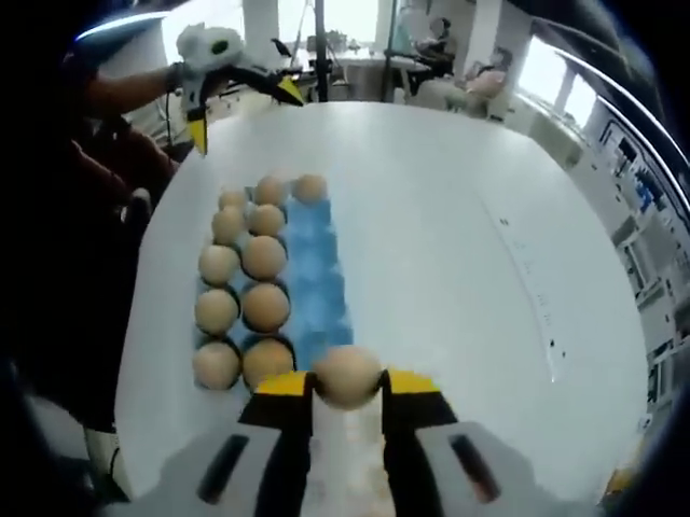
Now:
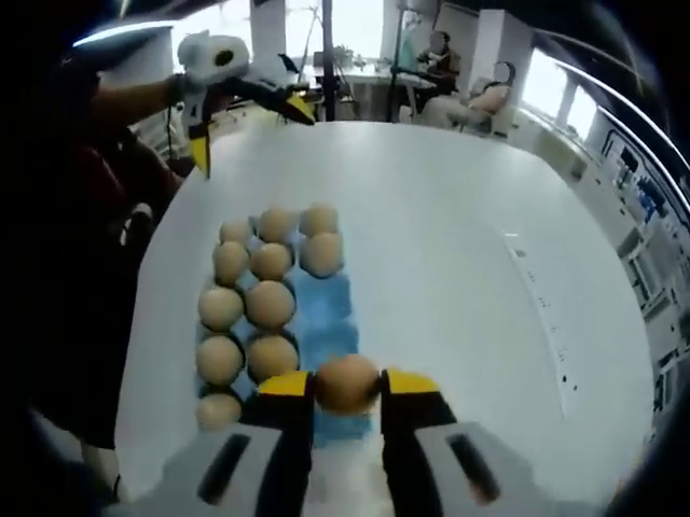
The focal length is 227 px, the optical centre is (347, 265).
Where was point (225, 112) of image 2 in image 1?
[219, 98]
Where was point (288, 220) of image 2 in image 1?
[281, 188]
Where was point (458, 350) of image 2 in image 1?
[441, 306]
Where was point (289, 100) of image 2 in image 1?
[280, 84]
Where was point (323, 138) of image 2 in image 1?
[316, 117]
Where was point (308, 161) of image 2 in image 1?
[301, 138]
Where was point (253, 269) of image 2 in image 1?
[250, 230]
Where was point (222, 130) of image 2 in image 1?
[215, 116]
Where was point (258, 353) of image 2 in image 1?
[252, 300]
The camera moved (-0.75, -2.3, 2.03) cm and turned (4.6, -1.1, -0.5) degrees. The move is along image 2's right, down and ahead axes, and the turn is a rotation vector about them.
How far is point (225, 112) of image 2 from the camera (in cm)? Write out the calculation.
In image 1: (219, 98)
Lens distortion: too large to triangulate
Depth ≈ 311.7 cm
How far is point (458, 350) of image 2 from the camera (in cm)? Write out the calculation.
In image 1: (441, 306)
Lens distortion: too large to triangulate
Depth ≈ 19.5 cm
